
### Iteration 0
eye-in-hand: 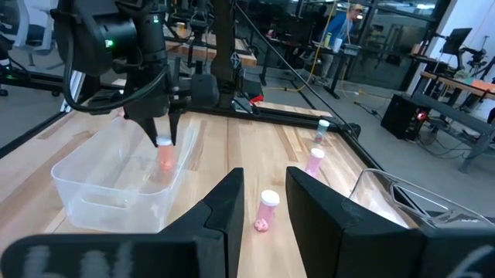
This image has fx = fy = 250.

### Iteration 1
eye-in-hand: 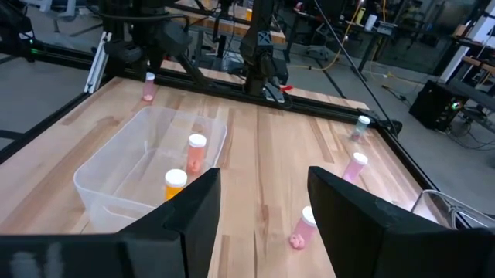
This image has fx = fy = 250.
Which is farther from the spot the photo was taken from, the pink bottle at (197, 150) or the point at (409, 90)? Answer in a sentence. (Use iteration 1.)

Comparing how far the pink bottle at (197, 150) and the point at (409, 90) are from the camera, the farther is the point at (409, 90).

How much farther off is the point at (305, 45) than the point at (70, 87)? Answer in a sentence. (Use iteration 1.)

Seen from the camera, the point at (305, 45) lies further off than the point at (70, 87) by about 4.16 metres.

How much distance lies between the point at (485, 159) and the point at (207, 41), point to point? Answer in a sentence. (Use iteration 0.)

The actual distance between the point at (485, 159) and the point at (207, 41) is close to 3.71 metres.

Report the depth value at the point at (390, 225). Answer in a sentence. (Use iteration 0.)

From the lens, the point at (390, 225) is about 0.06 metres away.

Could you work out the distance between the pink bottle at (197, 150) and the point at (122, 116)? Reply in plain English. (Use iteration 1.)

Straight-line distance, the pink bottle at (197, 150) to the point at (122, 116): 0.21 metres.

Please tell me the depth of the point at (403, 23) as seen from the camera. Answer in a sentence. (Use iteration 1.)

In camera coordinates, the point at (403, 23) has a depth of 4.09 metres.

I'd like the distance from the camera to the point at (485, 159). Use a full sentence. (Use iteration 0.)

The distance from the camera to the point at (485, 159) comes out to 3.15 metres.

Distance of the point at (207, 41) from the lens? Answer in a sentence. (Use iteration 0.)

Relative to the camera, the point at (207, 41) sits at a depth of 1.74 metres.

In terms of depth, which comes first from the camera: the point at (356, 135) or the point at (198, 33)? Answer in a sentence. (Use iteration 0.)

Weighing the point at (356, 135) against the point at (198, 33) for camera distance, the nearer is the point at (356, 135).

